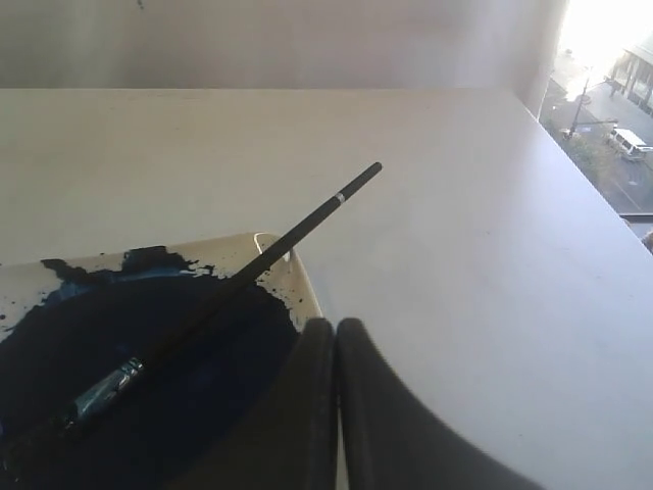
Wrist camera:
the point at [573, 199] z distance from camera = 19 inches.
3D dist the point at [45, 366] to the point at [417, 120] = 19 inches.
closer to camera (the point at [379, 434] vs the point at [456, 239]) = The point at [379, 434].
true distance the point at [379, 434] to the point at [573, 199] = 19 inches.
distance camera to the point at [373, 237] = 17 inches.
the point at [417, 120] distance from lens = 25 inches.
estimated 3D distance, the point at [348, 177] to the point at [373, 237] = 4 inches.
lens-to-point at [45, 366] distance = 12 inches.
